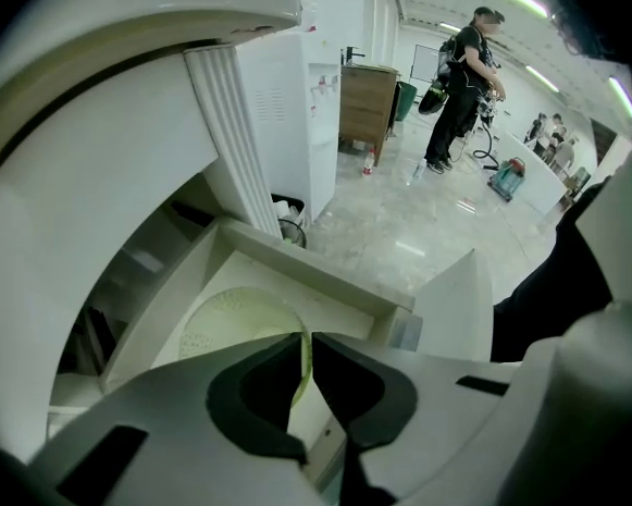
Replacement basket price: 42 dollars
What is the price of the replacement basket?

42 dollars

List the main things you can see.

I can see an open drawer, a perforated round container, a wooden cabinet, a white appliance-like unit, bottles on the floor, a bin and several people.

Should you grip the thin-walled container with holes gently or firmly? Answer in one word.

Gently

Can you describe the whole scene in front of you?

My gripper is over an open, pale drawer, with its black-tipped jaws at the rim of a light-coloured, perforated round container. Beyond it is a bright room with a shiny tiled floor, white and wooden furniture, and a person in dark clothes standing with some equipment. More people are gathered in the background on the right.

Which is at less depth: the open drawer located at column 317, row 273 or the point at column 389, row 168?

open drawer located at column 317, row 273

